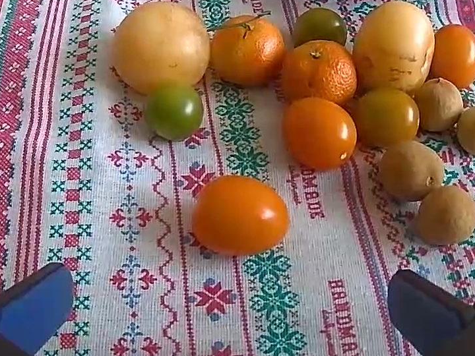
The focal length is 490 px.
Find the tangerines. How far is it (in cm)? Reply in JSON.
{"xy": [318, 71], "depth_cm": 22.5}
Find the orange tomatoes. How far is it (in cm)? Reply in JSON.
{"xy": [239, 215], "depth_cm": 18.8}
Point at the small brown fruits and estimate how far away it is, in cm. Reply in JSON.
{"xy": [447, 215], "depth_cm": 18.7}
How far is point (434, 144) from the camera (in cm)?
22.8
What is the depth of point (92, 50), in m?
0.264
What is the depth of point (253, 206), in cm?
18.9
